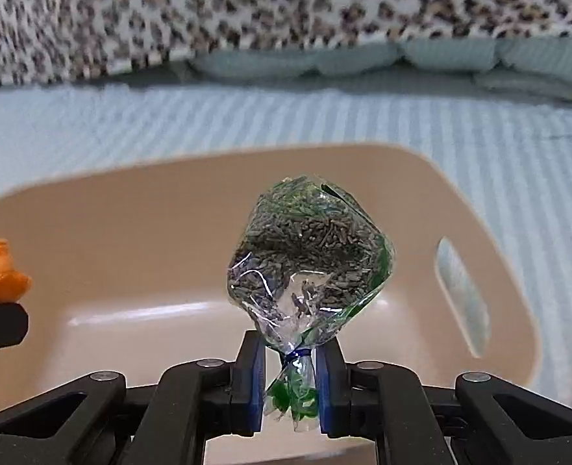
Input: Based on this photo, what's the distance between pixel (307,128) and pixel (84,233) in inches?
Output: 12.2 inches
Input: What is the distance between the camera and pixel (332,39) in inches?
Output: 22.6 inches
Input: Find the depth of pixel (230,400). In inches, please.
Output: 3.5 inches
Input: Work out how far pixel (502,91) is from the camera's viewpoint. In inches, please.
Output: 23.8 inches
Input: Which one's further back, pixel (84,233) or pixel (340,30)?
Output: pixel (340,30)
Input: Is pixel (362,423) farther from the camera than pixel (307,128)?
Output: no
